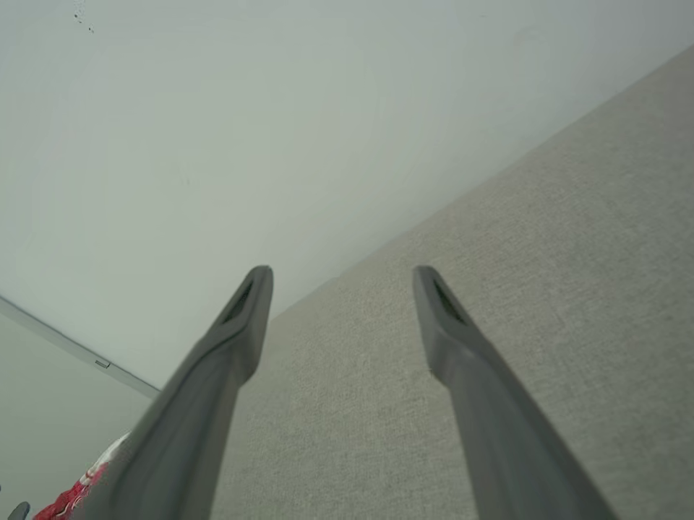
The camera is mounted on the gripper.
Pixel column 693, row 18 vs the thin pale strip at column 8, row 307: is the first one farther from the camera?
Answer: No
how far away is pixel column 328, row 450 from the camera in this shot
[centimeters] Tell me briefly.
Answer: From the lens, pixel column 328, row 450 is about 28cm away.
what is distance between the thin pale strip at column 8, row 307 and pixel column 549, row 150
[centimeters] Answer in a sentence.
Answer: The thin pale strip at column 8, row 307 and pixel column 549, row 150 sit about 123cm from each other.
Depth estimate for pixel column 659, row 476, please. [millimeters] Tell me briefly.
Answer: Measured from the camera, pixel column 659, row 476 is 144mm away.
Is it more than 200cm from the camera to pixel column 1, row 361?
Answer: No
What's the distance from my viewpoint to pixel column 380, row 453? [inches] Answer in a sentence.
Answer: Pixel column 380, row 453 has a depth from the camera of 10in.
